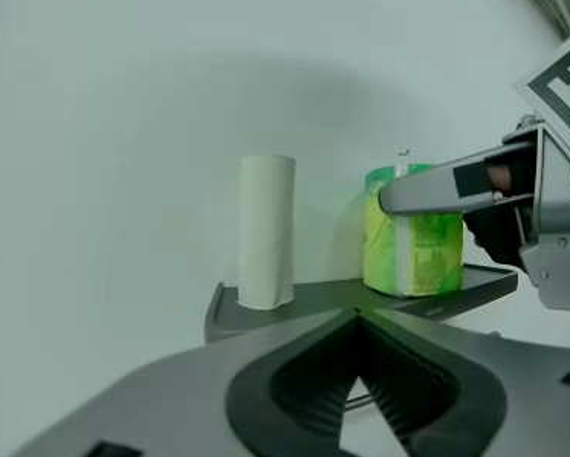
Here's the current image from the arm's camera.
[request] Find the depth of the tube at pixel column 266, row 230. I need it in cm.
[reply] 15.2 centimeters
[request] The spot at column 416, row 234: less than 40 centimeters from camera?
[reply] yes
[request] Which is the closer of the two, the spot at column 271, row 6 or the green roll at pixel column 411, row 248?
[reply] the green roll at pixel column 411, row 248
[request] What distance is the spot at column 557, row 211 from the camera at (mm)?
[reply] 63 millimeters
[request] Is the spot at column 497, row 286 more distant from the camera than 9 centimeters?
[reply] yes
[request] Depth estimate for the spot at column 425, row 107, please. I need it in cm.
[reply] 24.2 centimeters
